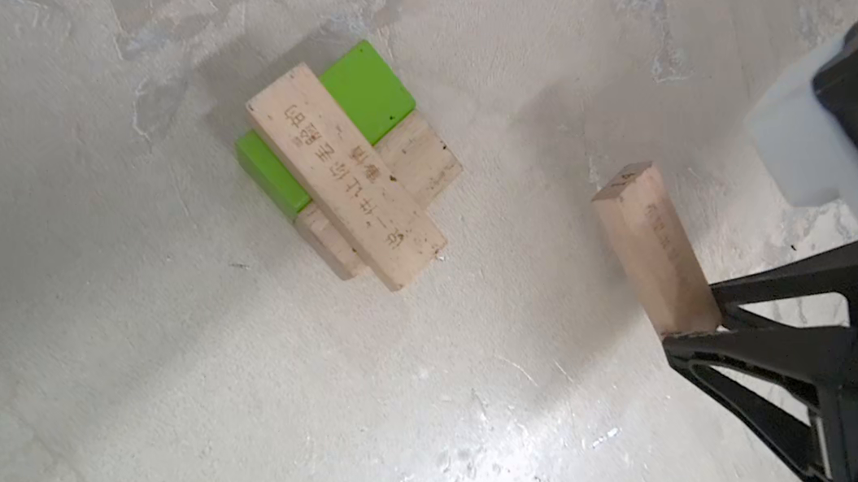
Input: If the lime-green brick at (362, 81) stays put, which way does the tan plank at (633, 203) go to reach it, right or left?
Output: left
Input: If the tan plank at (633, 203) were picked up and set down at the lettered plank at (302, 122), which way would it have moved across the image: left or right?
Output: left
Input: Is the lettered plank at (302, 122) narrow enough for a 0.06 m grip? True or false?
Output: true
